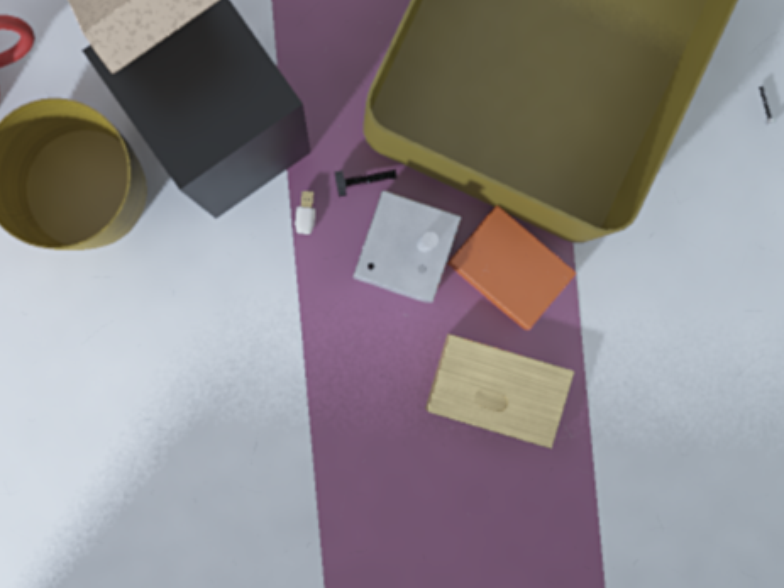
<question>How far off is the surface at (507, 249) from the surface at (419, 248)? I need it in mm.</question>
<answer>roughly 70 millimeters</answer>
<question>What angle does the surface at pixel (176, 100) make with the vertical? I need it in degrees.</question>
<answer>roughly 90°</answer>
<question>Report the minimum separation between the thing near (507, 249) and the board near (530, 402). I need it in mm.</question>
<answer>roughly 20 millimeters</answer>
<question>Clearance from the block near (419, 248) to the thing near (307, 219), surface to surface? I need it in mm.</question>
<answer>roughly 40 millimeters</answer>
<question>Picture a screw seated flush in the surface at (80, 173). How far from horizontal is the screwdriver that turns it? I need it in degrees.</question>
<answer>roughly 90°</answer>
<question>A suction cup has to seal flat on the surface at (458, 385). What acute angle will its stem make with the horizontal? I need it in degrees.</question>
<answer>roughly 90°</answer>
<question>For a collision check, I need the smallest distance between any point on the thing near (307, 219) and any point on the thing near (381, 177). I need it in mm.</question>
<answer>roughly 18 millimeters</answer>
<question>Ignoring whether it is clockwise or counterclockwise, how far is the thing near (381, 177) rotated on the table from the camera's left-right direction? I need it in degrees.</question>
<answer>roughly 10°</answer>
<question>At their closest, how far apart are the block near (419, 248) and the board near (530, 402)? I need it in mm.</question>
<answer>roughly 28 millimeters</answer>
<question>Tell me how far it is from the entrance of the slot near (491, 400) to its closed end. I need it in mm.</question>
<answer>roughly 4 millimeters</answer>
